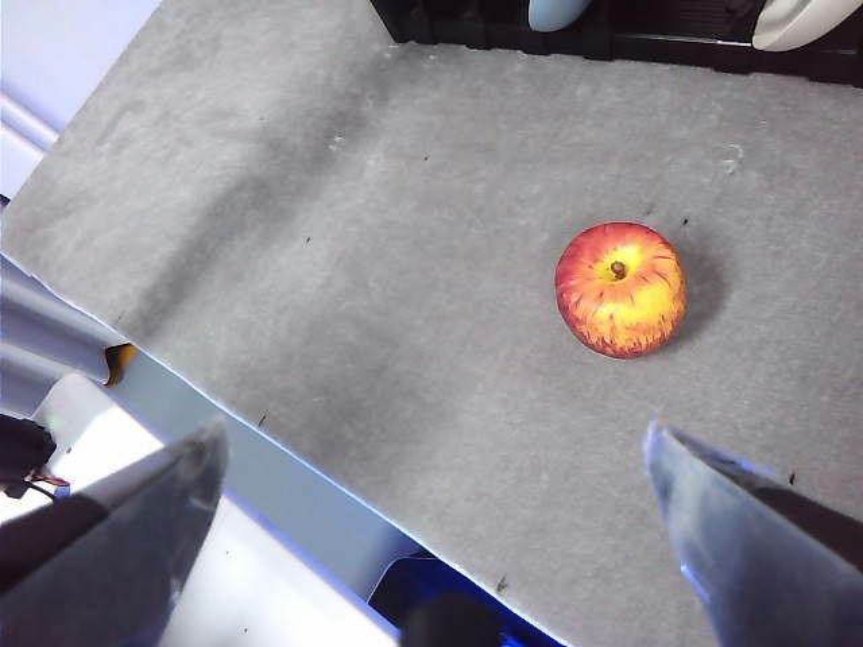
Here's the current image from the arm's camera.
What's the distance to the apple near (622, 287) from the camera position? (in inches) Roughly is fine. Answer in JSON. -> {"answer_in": 13}
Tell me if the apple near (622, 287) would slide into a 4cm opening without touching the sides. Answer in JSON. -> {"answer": false}
